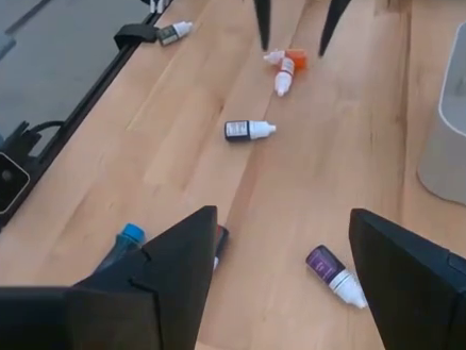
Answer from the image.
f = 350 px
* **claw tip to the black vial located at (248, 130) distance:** 22.3 centimeters.
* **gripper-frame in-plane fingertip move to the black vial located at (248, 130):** Left 2.0 centimeters and down 3.2 centimeters.
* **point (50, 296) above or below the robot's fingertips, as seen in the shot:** Below.
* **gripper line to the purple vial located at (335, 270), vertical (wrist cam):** Down 10.0 centimeters.
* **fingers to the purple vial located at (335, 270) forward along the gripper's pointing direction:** 10.1 centimeters.
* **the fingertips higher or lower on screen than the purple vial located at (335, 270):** Higher.
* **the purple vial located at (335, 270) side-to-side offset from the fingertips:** Right 4.3 centimeters.
